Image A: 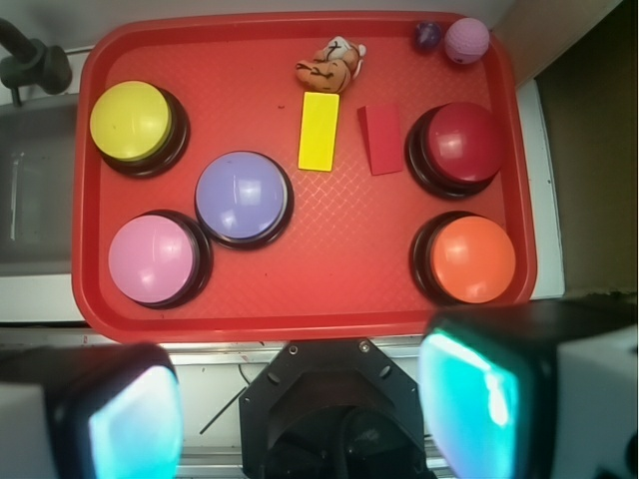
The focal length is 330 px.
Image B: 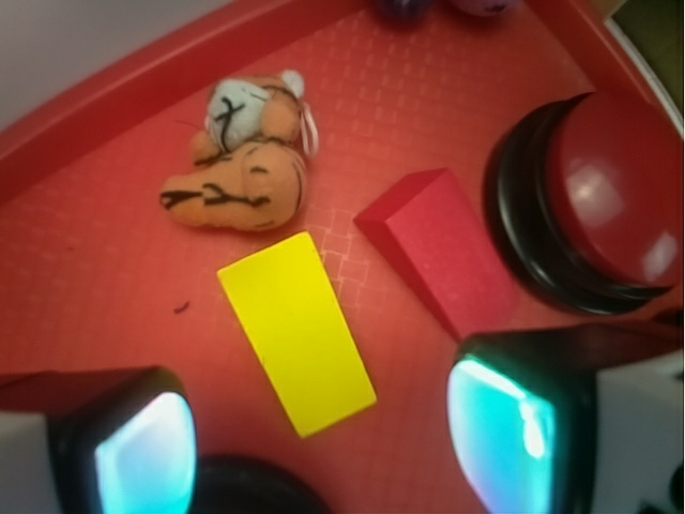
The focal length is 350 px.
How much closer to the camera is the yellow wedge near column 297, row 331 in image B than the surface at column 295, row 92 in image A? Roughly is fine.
0.20 metres
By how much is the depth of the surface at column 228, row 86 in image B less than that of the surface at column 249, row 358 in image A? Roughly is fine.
0.18 metres
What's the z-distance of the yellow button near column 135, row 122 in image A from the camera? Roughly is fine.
0.28 metres
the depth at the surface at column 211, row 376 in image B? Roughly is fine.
0.13 metres
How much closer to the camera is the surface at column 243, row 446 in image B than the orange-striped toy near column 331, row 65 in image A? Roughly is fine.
0.16 metres
